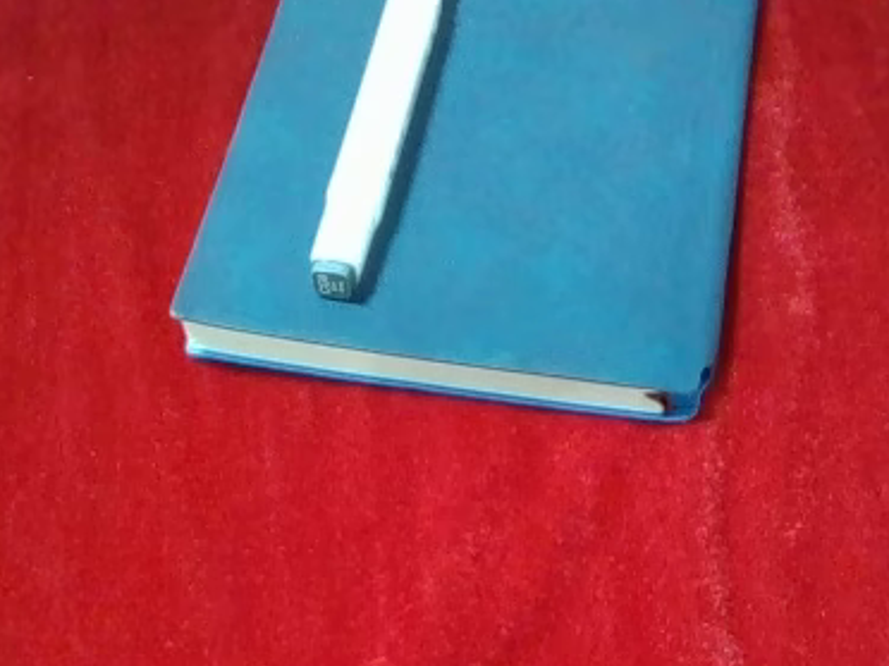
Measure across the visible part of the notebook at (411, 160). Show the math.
Physical span ≈ 15.7 cm
Endpoints: (232, 140), (735, 197)
Span in pixels = √((735 − 232)² + (197 − 140)²) = 506 px
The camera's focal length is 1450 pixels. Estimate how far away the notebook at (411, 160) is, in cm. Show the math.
Depth = focal length × physical span / span in pixels = 1450 × 15.7 / 506 = 45.0 cm
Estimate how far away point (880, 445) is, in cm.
41.6
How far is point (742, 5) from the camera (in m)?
0.489
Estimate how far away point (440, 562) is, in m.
0.399
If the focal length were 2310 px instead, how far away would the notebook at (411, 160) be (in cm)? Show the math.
Depth = focal length × physical span / span in pixels = 2310 × 15.7 / 506 = 71.7 cm
